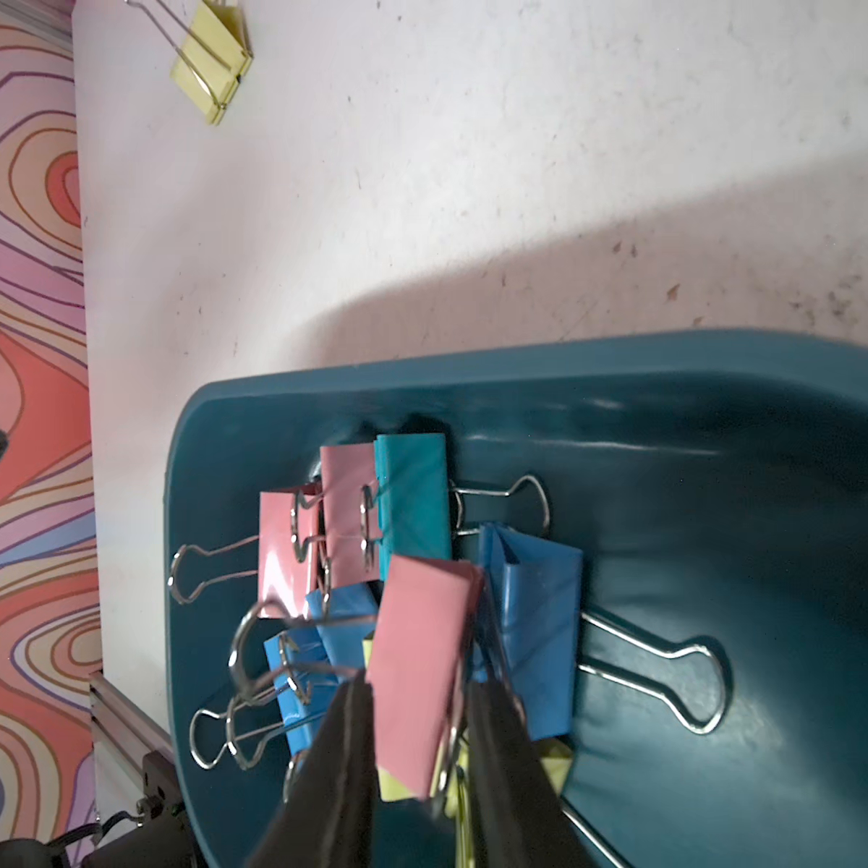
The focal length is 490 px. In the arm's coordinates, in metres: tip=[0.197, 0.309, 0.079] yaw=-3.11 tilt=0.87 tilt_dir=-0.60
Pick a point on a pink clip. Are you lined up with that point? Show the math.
Pink clip: pixel (431, 589)
Spot straight below the gripper: (585, 623)
Offset right in the picture ≈ -0.019 m
Offset up in the picture ≈ 0.015 m
Picture right, in the arm's axes = (cos(yaw), sin(yaw)) = (cos(-3.11), sin(-3.11)) = (-1.000, -0.032)
Picture up, in the arm's axes = (-sin(yaw), cos(yaw)) = (0.032, -1.000)
Move = offset right · picture right + offset up · picture up = -0.019 · (-1.000, -0.032) + 0.015 · (0.032, -1.000) = (0.019, -0.014) m
New position = tip + move = (0.197, 0.309) + (0.019, -0.014) = (0.216, 0.295) m
Length of the move = √(0.019² + (-0.014)²) = 0.024 m
Lined up (within 0.02 m)? 0.024 ≥ 0.02, so no
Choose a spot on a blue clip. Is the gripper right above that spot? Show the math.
Blue clip: pixel (411, 456)
Spot straight below the gripper: (585, 623)
Offset right in the picture ≈ -0.058 m
Offset up in the picture ≈ 0.044 m
Picture right, in the arm's axes = (cos(yaw), sin(yaw)) = (cos(-3.11), sin(-3.11)) = (-1.000, -0.032)
Picture up, in the arm's axes = (-sin(yaw), cos(yaw)) = (0.032, -1.000)
Move = offset right · picture right + offset up · picture up = -0.058 · (-1.000, -0.032) + 0.044 · (0.032, -1.000) = (0.059, -0.042) m
New position = tip + move = (0.197, 0.309) + (0.059, -0.042) = (0.256, 0.267) m
Length of the move = √(0.059² + (-0.042)²) = 0.072 m
Lined up (within 0.02 m)? 0.072 ≥ 0.02, so no
